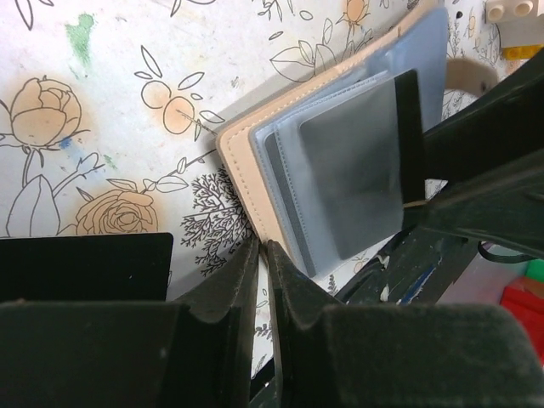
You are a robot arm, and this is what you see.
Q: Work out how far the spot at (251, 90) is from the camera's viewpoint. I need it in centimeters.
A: Around 13.0 centimeters.
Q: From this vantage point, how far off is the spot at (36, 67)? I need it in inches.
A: Close to 3.4 inches.
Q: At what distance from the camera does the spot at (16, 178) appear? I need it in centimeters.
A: The spot at (16, 178) sits about 8.9 centimeters away.
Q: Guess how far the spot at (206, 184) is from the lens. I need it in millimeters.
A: Maybe 128 millimeters.
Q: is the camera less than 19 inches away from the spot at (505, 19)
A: yes
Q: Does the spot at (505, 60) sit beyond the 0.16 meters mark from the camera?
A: yes
